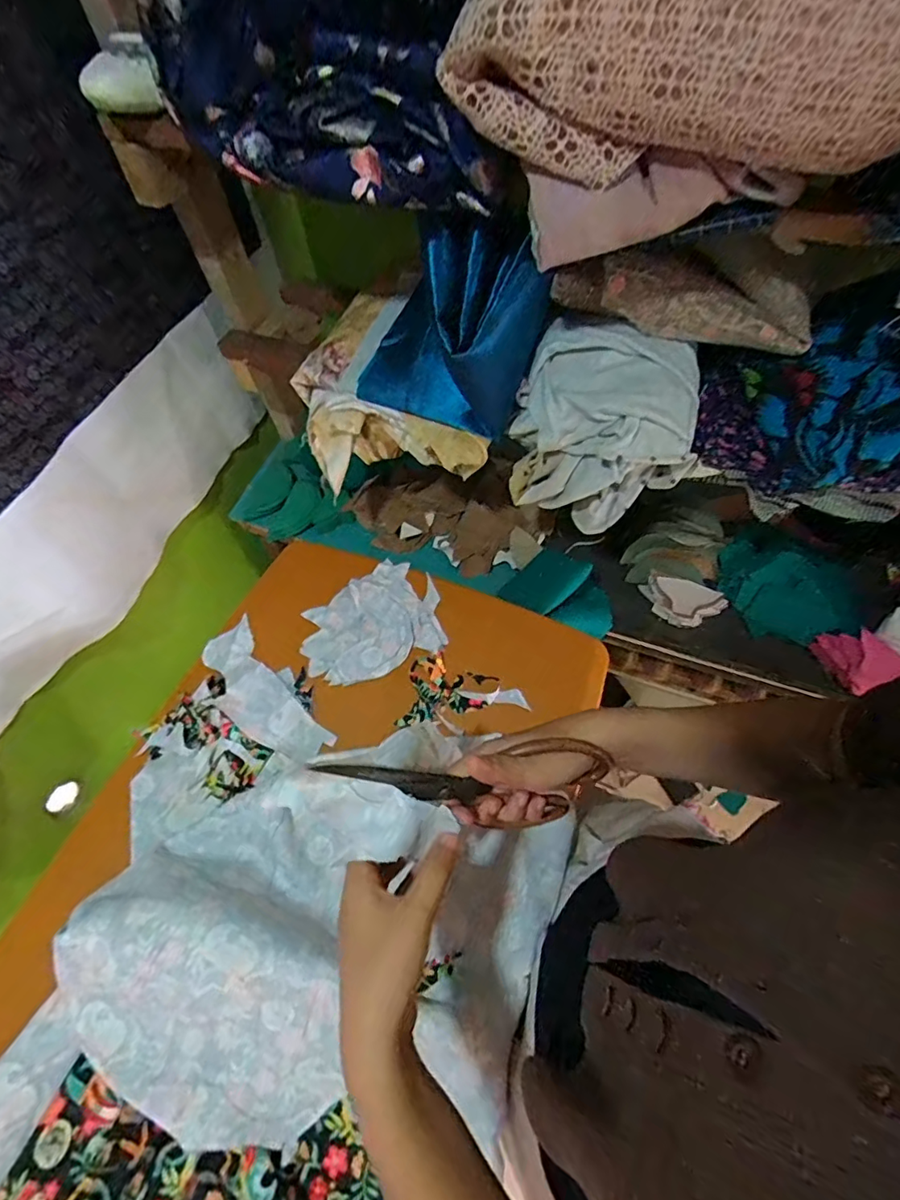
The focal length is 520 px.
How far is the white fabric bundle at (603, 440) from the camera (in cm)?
58.2
